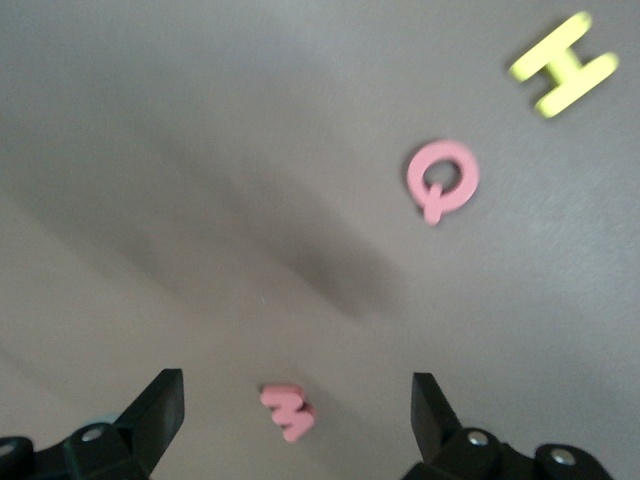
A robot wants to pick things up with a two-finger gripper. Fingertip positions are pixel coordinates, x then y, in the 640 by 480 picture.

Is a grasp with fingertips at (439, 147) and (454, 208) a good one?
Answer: No

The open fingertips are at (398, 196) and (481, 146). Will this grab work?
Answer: Yes

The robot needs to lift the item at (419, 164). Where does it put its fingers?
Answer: [[405, 231], [475, 127]]

